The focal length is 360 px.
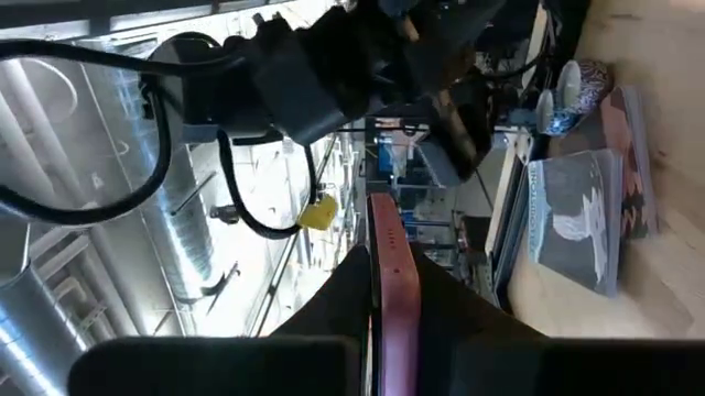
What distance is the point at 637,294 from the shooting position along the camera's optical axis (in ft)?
1.134

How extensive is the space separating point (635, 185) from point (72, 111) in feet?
9.558

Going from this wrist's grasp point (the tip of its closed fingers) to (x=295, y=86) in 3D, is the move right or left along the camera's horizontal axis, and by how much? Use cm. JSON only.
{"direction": "left", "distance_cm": 4.0}

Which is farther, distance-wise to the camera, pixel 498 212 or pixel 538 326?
pixel 498 212

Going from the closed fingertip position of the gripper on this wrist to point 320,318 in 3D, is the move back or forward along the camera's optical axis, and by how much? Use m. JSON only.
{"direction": "back", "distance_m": 0.046}

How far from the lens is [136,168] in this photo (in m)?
2.736

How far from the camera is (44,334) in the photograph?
1888 mm

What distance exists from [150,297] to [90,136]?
1.524 m

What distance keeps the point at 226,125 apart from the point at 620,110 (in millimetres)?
381

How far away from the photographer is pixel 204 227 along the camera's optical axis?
3.370m

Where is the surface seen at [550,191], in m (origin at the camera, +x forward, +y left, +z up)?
(0.510, -0.281, 0.013)

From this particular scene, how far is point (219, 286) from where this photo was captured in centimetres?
393.8

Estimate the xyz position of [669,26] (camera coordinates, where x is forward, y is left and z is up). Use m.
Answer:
(0.321, -0.286, 0.158)

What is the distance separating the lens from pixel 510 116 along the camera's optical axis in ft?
1.799

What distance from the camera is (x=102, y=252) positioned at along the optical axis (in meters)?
2.678

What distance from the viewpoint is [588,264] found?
0.407 metres

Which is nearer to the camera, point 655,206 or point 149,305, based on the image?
point 655,206

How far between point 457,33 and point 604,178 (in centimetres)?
29.5

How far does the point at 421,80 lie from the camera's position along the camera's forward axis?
0.624 ft

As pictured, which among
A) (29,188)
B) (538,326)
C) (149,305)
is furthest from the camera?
(149,305)

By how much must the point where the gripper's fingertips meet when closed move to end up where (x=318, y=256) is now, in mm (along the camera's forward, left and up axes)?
(5292, 553, -825)

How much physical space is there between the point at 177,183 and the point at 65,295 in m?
1.089

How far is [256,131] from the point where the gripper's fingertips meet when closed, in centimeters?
14.2

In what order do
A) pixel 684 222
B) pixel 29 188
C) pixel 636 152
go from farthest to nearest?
pixel 29 188 → pixel 636 152 → pixel 684 222

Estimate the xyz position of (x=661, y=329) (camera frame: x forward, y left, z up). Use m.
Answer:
(0.314, -0.273, -0.114)

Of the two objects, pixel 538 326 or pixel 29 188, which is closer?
pixel 538 326

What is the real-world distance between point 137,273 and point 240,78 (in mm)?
3418
